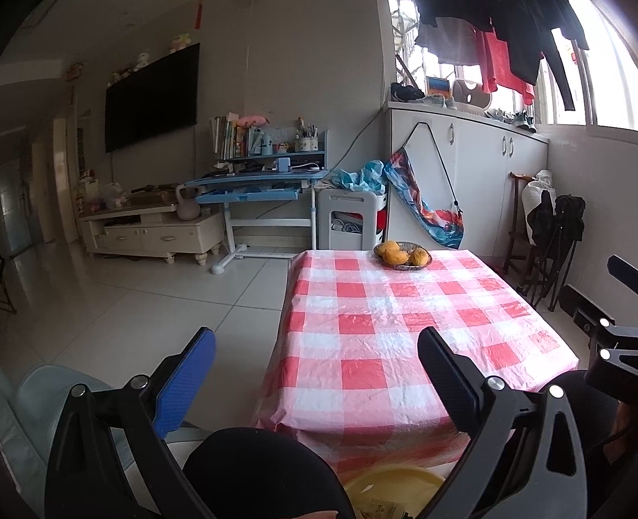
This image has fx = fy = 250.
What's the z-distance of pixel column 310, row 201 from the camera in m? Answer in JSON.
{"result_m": 1.63}
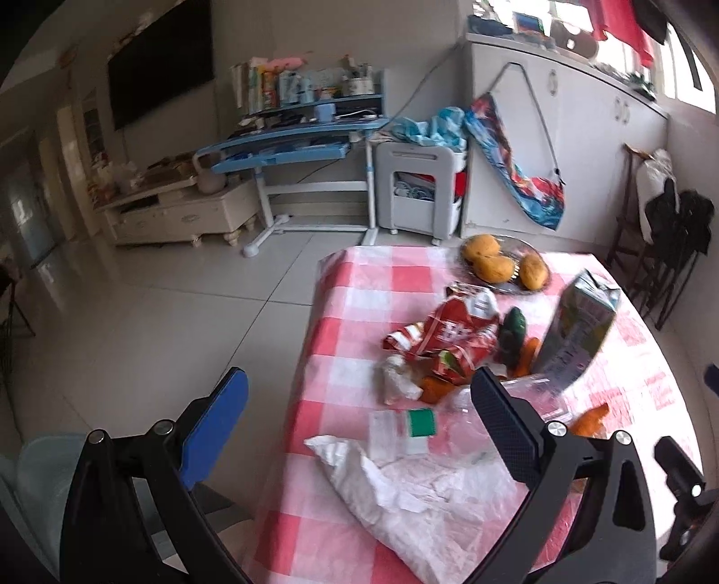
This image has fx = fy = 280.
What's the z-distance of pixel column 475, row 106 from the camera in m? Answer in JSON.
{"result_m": 0.86}
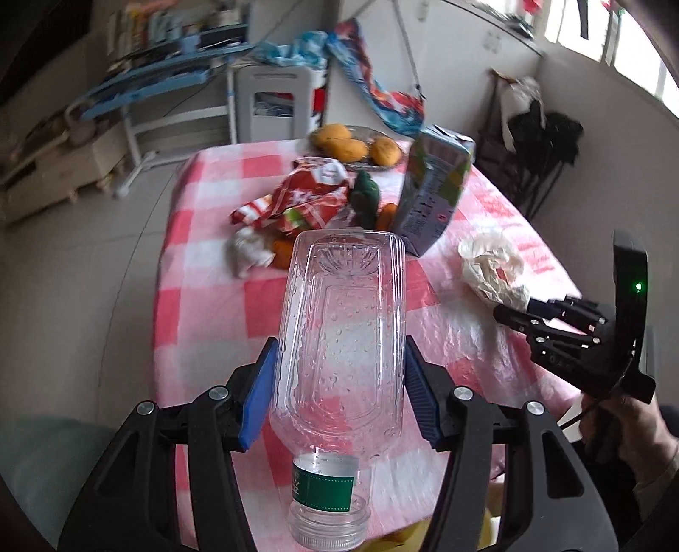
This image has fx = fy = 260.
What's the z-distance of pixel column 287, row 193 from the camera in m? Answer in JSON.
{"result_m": 0.26}
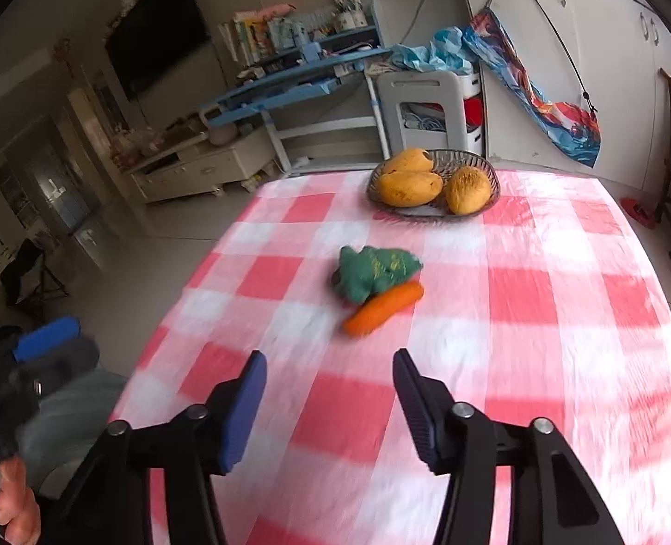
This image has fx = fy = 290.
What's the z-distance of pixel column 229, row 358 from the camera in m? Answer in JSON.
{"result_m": 0.21}
